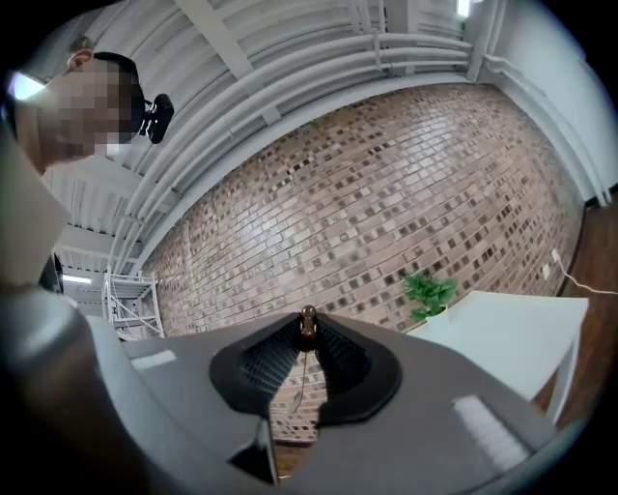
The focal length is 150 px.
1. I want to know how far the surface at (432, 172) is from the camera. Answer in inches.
Approx. 27.0 in
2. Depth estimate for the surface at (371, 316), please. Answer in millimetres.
Approx. 657 mm
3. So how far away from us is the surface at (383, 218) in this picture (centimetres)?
Approx. 73.0 cm
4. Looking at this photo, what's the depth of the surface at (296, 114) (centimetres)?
Approx. 109.1 cm
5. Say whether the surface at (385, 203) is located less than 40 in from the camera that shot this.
Yes
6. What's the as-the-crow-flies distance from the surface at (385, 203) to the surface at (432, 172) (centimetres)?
Approx. 39.1 cm
